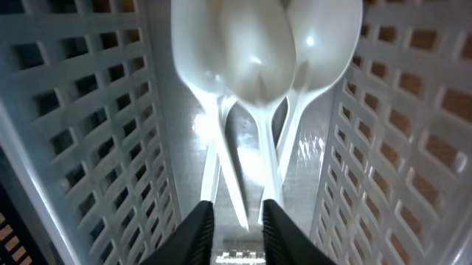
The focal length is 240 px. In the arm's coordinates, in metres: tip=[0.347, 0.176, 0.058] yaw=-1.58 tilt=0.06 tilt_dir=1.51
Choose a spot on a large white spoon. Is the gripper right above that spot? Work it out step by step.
Large white spoon: pixel (197, 48)
Going straight down, the gripper lands at: (240, 143)
Offset right in the picture ≈ -0.018 m
Offset up in the picture ≈ 0.062 m
Picture right, in the arm's axes = (cos(yaw), sin(yaw)) = (cos(-1.58), sin(-1.58)) = (-0.009, -1.000)
Picture up, in the arm's axes = (-sin(yaw), cos(yaw)) = (1.000, -0.009)
Move = offset right × picture right + offset up × picture up = -0.018 × (-0.009, -1.000) + 0.062 × (1.000, -0.009) = (0.062, 0.017) m
New position = tip + move = (0.347, 0.176) + (0.062, 0.017) = (0.409, 0.193) m
Length of the move = √(0.062² + 0.017²) = 0.064 m
Lined up (within 0.02 m)? 0.064 ≥ 0.02, so no
